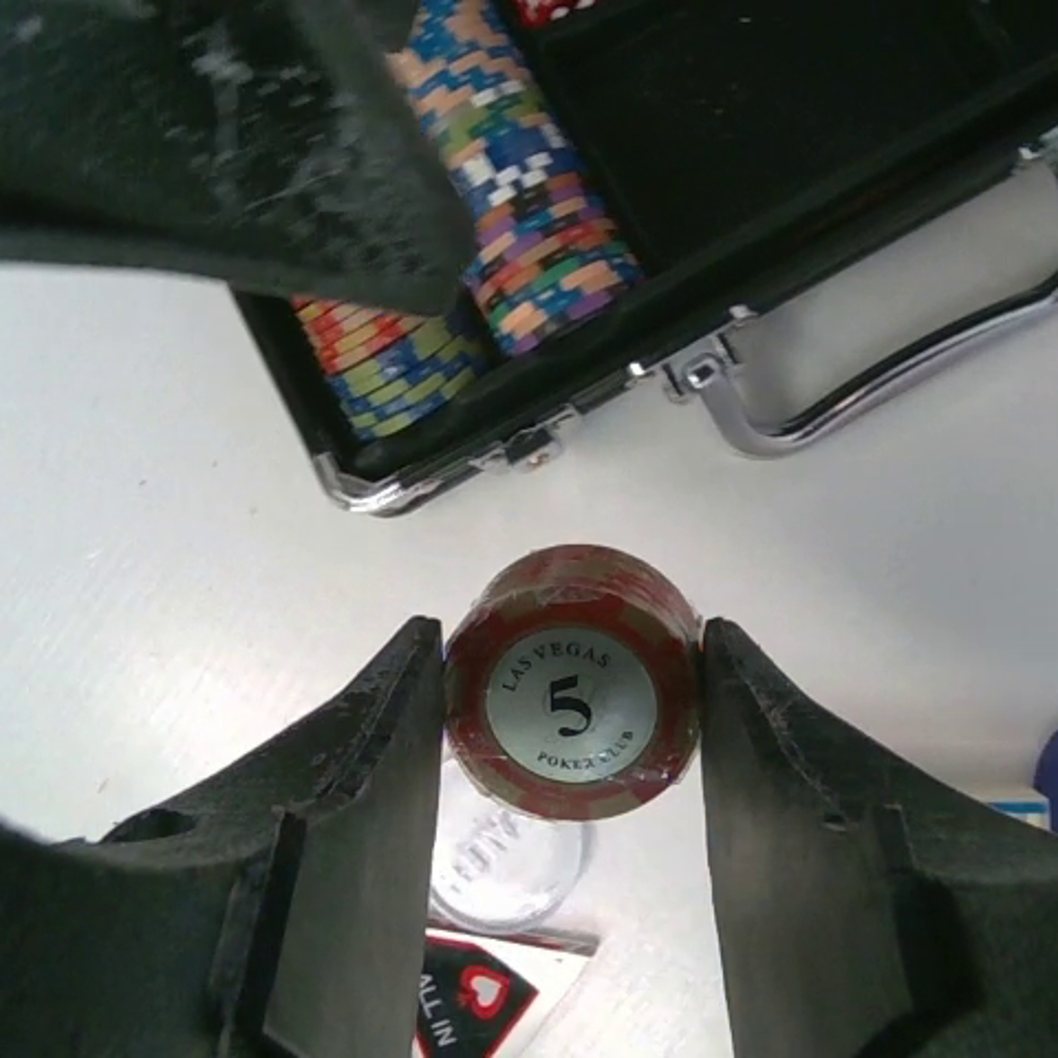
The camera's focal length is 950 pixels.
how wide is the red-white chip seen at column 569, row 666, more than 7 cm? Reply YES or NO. NO.
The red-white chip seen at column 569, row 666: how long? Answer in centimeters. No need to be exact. At its longest, the red-white chip seen at column 569, row 666 measures roughly 4 cm.
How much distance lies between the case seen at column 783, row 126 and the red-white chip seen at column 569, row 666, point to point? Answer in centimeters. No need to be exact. The estimated distance from the red-white chip seen at column 569, row 666 to the case seen at column 783, row 126 is 18 cm.
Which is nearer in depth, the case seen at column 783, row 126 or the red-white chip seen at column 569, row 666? Comparing how far the case seen at column 783, row 126 and the red-white chip seen at column 569, row 666 are from the camera, the nearer is the red-white chip.
